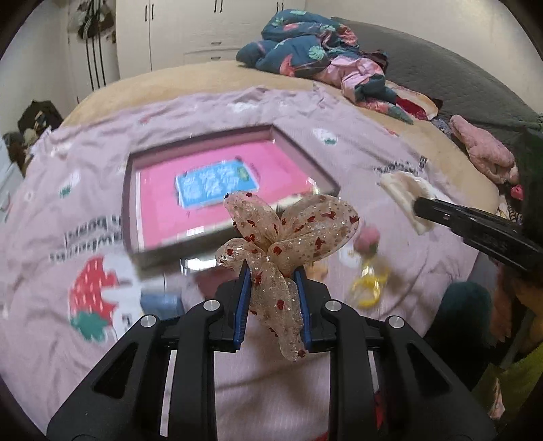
How far is the small pink bobble from where the picture was taken? Report lengths in m.
about 0.252 metres
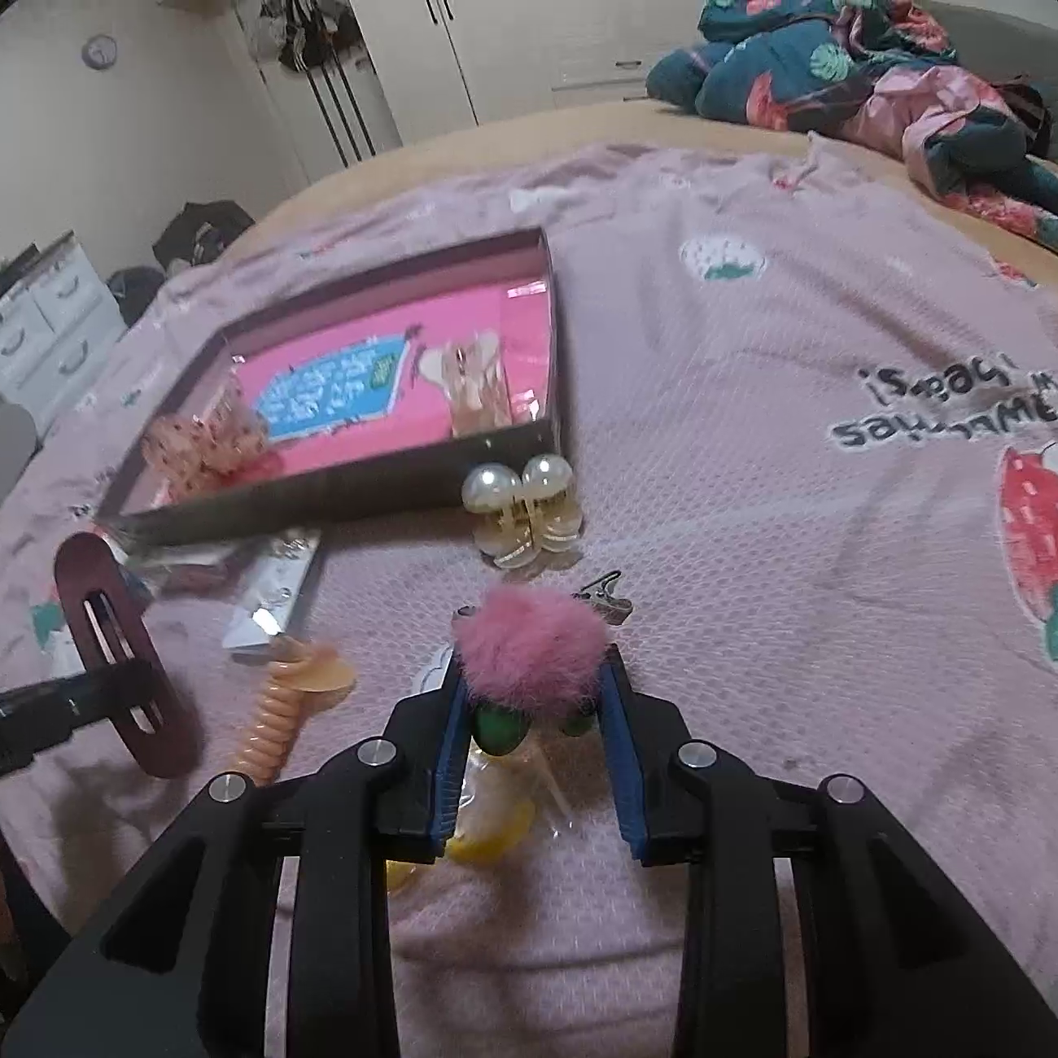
How far is the pink pompom clip seen at (531, 652) from where the picture was taken? Report lengths in m.
about 0.101 metres
